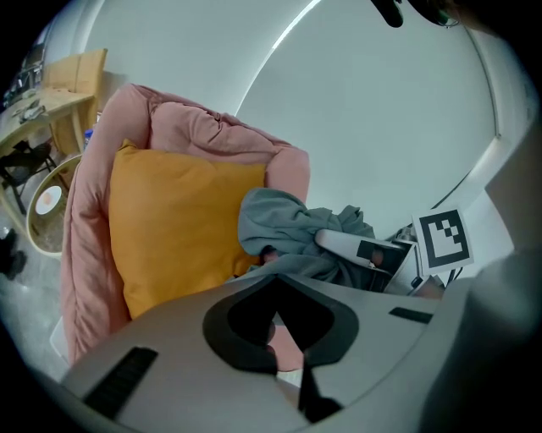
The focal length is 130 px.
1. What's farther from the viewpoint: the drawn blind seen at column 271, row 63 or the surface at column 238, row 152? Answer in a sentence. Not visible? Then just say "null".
null
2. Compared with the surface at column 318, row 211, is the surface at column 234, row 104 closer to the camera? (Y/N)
N
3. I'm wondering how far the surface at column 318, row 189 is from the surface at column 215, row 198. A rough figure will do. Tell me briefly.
Just about 69 centimeters.
